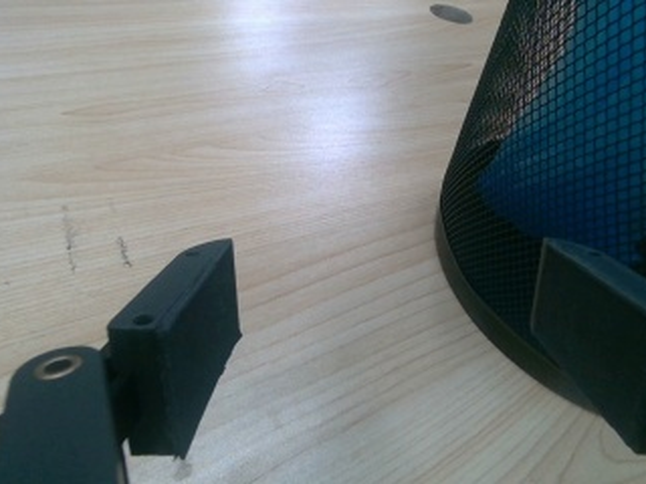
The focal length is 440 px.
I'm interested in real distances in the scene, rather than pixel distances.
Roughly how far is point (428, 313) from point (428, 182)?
3.79 inches

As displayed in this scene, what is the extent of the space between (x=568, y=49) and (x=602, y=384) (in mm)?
114

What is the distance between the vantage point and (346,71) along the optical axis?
346 millimetres

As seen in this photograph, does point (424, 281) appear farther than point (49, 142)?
No

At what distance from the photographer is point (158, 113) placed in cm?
27.4

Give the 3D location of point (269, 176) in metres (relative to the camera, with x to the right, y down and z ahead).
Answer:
(-0.030, -0.037, 0.249)

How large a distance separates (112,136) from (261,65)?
0.428 ft

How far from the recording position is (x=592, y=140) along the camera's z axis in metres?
0.141

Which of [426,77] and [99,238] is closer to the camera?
[99,238]

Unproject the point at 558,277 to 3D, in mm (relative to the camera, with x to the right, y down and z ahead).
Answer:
(50, 8, 91)

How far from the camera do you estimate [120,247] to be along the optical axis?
20.4 cm

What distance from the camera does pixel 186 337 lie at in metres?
0.074

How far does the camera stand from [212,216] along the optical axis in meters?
0.224

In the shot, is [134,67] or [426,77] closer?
[134,67]

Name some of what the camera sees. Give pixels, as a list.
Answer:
- mesh wall (620, 132)

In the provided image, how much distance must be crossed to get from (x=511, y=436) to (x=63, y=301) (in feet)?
0.613

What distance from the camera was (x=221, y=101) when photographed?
29.3cm

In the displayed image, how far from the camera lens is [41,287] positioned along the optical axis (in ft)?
0.608
